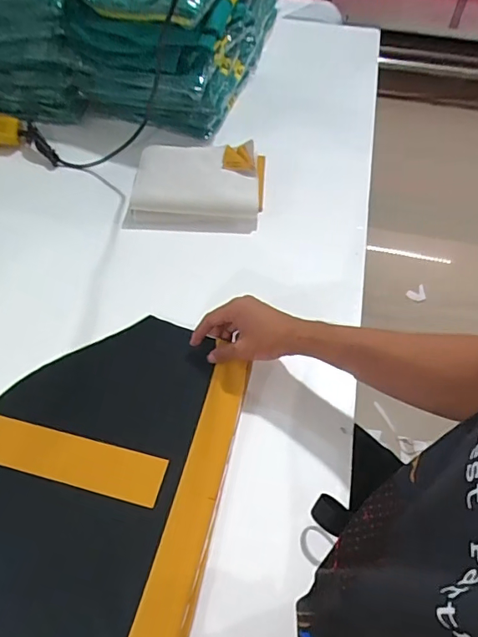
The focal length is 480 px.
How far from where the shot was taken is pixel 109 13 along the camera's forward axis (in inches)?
32.60

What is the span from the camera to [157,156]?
821mm

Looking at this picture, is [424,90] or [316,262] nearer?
[316,262]

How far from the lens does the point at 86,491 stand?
1.749 ft

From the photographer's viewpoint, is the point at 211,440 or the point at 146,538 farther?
the point at 211,440

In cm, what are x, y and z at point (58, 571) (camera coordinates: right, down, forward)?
(-18.4, 25.8, 48.8)

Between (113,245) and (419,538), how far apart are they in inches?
25.82

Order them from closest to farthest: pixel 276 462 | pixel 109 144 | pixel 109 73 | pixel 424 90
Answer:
pixel 276 462 → pixel 109 73 → pixel 109 144 → pixel 424 90

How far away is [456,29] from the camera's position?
2.282 meters

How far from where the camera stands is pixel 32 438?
1.829 feet

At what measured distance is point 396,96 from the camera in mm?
2484

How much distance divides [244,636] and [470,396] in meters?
0.314

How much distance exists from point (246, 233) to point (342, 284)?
17.6 cm

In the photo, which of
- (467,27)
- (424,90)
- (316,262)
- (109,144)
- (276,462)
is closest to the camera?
(276,462)

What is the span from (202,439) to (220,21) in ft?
2.347

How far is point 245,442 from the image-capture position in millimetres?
557

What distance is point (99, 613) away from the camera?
0.467m

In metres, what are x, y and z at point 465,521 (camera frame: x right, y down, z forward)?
(0.120, 0.108, 0.254)

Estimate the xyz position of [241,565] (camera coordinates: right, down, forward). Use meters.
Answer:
(0.003, 0.254, 0.492)

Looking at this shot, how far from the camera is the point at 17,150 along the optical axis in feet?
2.954

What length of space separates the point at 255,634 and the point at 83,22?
937mm

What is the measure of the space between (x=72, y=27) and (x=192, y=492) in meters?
0.795

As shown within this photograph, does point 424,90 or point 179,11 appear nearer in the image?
point 179,11
